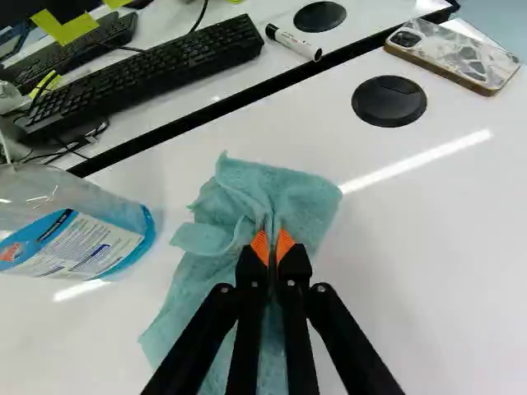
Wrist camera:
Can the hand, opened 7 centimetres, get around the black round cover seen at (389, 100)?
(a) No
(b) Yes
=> (a)
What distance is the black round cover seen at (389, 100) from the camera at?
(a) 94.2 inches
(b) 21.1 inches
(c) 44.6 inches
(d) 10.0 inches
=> (d)
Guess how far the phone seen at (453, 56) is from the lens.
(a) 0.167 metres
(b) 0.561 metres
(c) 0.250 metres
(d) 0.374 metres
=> (c)
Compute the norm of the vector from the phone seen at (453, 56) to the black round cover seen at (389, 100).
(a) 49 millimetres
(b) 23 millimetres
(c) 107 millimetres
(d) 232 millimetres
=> (c)
